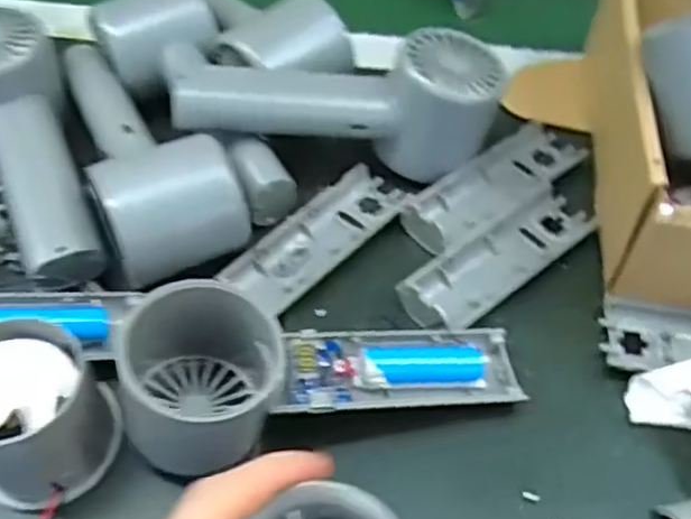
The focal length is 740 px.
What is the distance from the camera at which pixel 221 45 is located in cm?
38.1

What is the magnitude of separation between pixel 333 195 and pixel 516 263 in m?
0.095

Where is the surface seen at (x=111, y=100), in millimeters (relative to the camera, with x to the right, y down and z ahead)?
(-119, -81, 375)

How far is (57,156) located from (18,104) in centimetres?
3.7

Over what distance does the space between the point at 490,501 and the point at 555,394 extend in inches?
2.23

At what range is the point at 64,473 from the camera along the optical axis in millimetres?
273

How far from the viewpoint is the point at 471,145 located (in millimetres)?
373

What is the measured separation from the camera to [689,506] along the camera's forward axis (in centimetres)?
27.5

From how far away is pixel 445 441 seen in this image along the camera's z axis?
30.1 centimetres

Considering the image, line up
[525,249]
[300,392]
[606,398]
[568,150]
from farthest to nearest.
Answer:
[568,150]
[525,249]
[606,398]
[300,392]

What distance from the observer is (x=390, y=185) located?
0.380 meters

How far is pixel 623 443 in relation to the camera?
303mm

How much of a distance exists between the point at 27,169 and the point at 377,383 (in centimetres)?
19.5

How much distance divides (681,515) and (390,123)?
21.0 cm

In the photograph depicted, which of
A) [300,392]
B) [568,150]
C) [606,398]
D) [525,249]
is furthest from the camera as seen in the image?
[568,150]

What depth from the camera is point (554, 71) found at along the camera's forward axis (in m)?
0.406

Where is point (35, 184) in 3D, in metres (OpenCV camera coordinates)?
(-0.144, -0.035, 0.342)

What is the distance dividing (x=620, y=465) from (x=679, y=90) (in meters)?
0.163

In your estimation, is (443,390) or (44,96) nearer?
(443,390)

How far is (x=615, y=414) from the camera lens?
1.020ft

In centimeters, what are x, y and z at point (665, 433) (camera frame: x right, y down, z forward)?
(13.2, 7.1, 30.4)

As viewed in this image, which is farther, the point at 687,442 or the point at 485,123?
the point at 485,123

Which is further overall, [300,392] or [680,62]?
[680,62]
